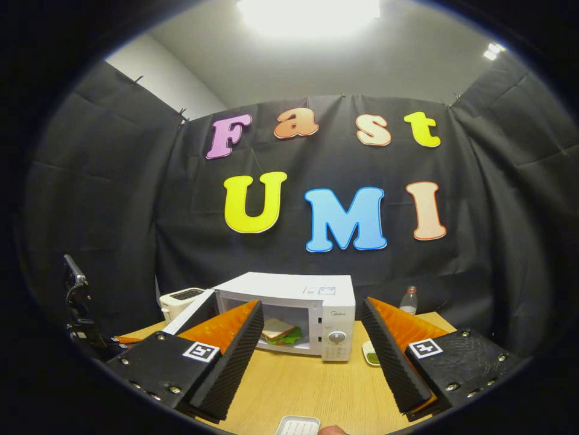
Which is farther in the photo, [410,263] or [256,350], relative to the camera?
[410,263]

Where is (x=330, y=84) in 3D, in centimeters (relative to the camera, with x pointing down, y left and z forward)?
(-179.9, -42.6, 177.5)

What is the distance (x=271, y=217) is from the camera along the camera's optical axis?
0.854 m

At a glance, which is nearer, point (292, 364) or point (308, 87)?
point (292, 364)

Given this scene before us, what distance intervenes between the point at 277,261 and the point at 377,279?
43.4cm

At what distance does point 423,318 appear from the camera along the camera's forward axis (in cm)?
55.6

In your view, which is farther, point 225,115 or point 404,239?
point 225,115

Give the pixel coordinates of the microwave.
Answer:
(289,314)

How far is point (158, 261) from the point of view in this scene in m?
0.961

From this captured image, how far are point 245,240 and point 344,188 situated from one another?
1.695ft

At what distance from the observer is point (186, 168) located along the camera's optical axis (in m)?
1.041

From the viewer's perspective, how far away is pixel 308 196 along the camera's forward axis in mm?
841

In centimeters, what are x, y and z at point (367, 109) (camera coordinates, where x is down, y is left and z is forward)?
(-68.2, -40.8, 85.9)

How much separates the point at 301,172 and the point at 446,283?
89.1cm

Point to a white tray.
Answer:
[297, 426]

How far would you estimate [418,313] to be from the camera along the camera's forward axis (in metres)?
0.616

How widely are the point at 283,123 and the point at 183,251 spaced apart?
0.948m

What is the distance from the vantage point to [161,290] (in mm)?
914

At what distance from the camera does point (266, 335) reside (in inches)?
18.33
